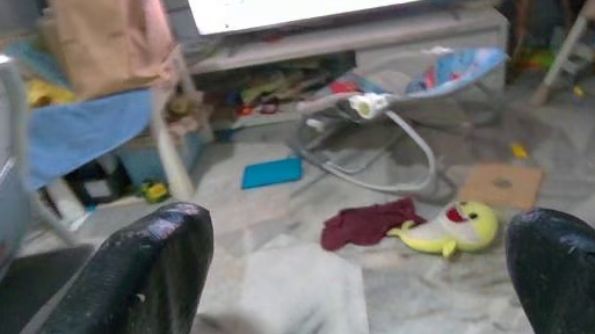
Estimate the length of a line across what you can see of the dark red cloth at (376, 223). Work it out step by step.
Actual size ≈ 26.9 cm
Opposite edges: (321, 234), (418, 215)
Size in the image = √((418 − 321)² + (234 − 215)²) = 99 px
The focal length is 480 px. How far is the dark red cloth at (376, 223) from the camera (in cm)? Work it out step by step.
Depth = focal length × actual size / size in the image = 480 × 26.9 / 99 = 130.4 cm
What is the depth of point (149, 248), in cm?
7.2
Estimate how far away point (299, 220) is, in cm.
138.4
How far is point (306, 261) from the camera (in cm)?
124.7
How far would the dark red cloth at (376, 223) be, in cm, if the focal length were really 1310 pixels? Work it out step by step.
Depth = focal length × actual size / size in the image = 1310 × 26.9 / 99 = 355.9 cm
